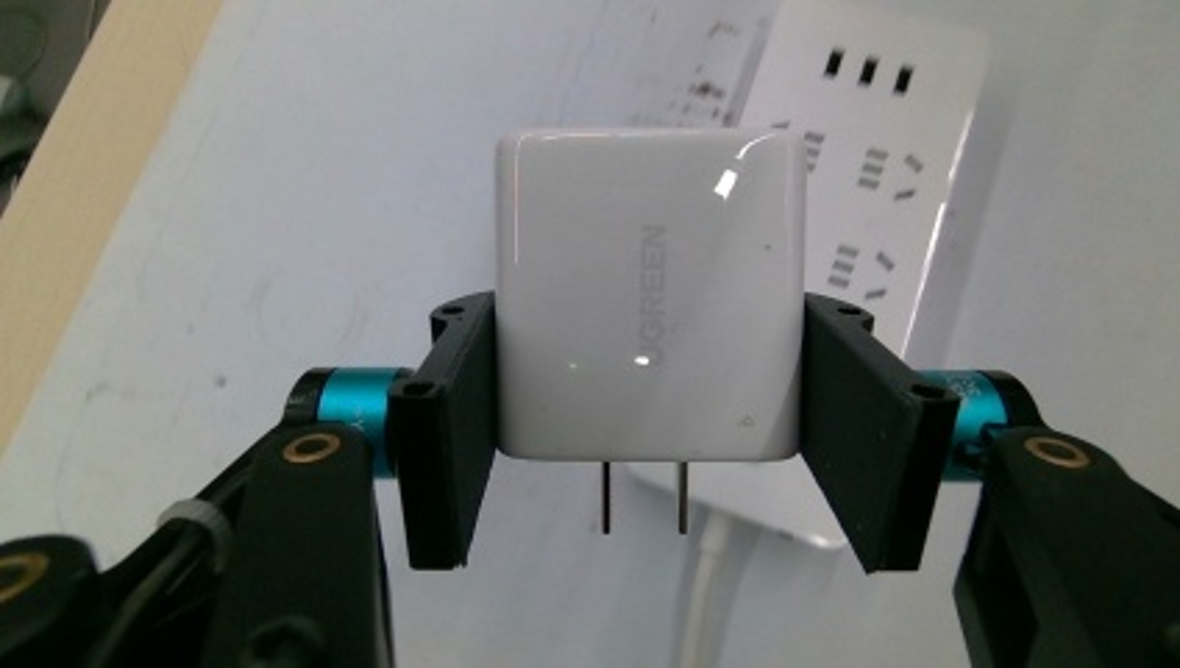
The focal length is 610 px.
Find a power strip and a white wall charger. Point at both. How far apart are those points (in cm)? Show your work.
Power strip: at (869, 76), depth ≈ 24.9 cm
White wall charger: at (649, 254), depth ≈ 9.7 cm
Gap across the image ≈ 14.2 cm
Depth gap = 24.9 - 9.7 = 15.2 cm
Straight-line distance = sqrt(gap across the image^2 + depth gap^2) = sqrt(14.2^2 + 15.2^2) = 20.8 cm
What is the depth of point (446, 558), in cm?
8.1
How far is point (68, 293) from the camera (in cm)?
30.5
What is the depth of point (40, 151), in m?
0.324
